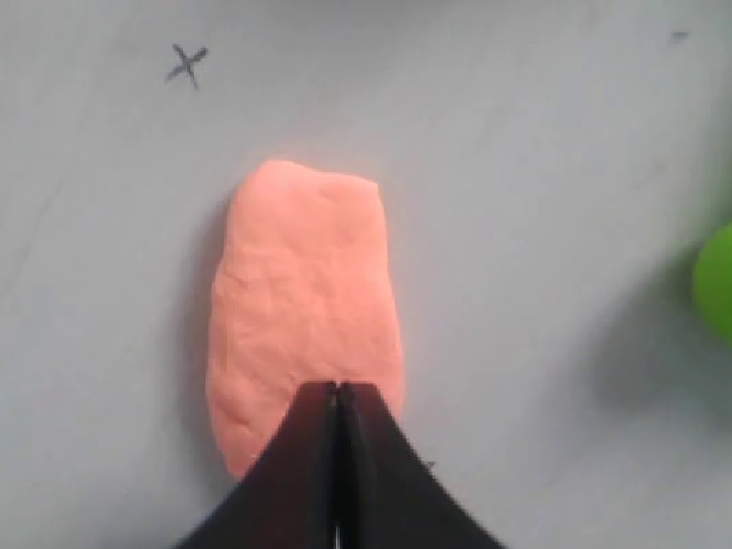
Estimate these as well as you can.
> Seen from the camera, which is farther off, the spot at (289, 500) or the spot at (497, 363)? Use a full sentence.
Comparing the spot at (289, 500) with the spot at (497, 363), the object at greater depth is the spot at (497, 363).
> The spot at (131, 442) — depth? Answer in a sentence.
The camera's distance to the spot at (131, 442) comes out to 0.152 m.
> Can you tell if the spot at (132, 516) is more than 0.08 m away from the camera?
yep
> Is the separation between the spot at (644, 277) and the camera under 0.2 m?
yep
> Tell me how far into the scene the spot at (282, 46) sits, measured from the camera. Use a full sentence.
The range from the camera to the spot at (282, 46) is 0.138 m.
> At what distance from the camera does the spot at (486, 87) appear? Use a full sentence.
The spot at (486, 87) has a depth from the camera of 0.147 m.
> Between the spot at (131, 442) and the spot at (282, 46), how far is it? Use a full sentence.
Between the spot at (282, 46) and the spot at (131, 442), the distance is 0.093 m.
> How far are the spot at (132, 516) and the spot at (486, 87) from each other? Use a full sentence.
A straight line from the spot at (132, 516) to the spot at (486, 87) would be 0.125 m long.
